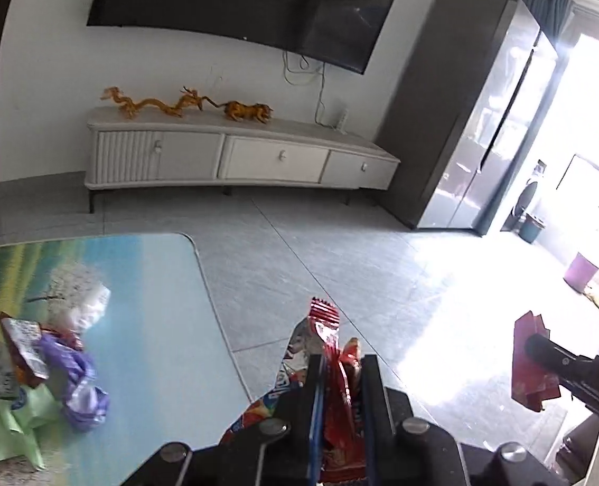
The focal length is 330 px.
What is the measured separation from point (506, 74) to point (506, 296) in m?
1.448

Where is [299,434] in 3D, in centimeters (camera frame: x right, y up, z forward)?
(-0.1, -4.8, 7.2)

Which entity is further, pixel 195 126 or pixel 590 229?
pixel 590 229

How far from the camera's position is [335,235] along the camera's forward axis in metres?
1.698

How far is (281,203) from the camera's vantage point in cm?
183.3

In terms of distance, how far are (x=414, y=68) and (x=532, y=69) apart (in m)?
0.878

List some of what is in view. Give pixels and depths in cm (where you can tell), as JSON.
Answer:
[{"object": "red snack wrapper", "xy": [334, 371]}, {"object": "table", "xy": [152, 293], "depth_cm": 38.3}]

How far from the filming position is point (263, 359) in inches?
35.76

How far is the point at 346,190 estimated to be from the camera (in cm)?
228.9

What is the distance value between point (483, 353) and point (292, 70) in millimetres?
1756

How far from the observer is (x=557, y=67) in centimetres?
174.2

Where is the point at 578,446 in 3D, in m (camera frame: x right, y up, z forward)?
(0.865, -0.628, 0.578)

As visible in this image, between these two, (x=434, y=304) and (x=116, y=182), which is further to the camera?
(x=434, y=304)

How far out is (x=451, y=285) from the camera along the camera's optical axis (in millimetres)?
1612

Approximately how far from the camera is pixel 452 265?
182.2 cm

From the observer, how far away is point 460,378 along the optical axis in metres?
1.024

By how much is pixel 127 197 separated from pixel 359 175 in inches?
53.66
